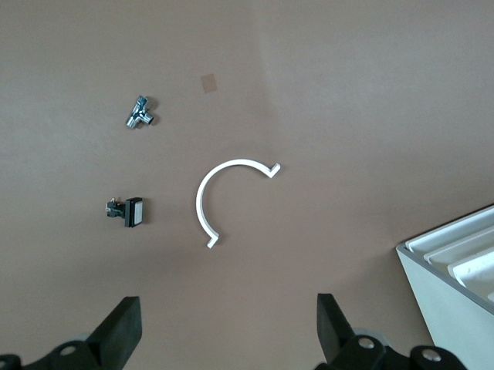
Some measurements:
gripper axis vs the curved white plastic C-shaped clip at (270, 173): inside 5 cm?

No

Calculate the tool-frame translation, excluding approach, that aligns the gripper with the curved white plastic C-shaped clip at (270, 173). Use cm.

Right by 5 cm / up by 6 cm

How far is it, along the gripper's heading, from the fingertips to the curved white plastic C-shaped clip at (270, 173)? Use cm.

About 38 cm

